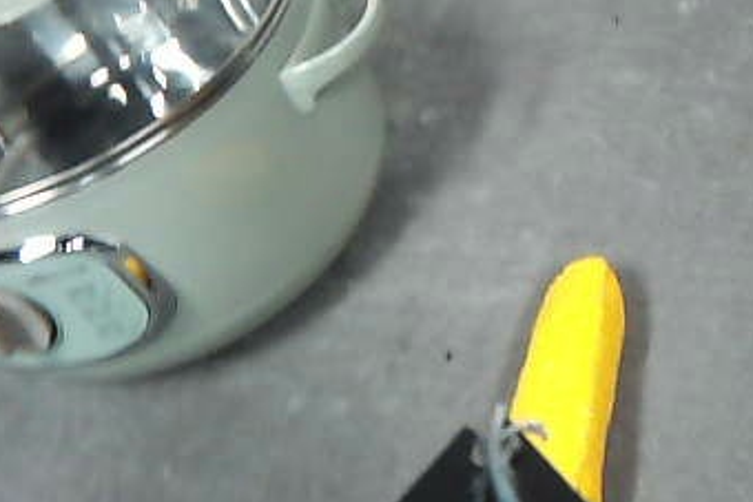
The side-to-side move that centers the gripper on the knob at (3,317) is 8.0 inches to the left.
The gripper's remaining advance to be level with the knob at (3,317) is 10.2 inches.
